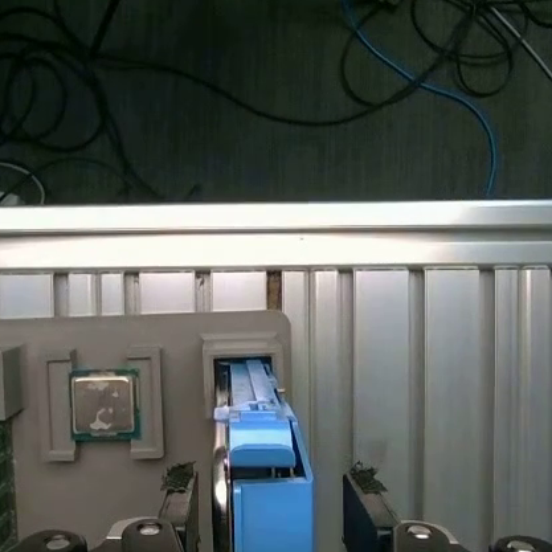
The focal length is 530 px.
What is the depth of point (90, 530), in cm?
28.5
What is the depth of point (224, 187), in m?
1.124
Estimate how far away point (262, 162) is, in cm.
112.4
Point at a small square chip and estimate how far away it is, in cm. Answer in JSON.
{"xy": [101, 393], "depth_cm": 27.3}
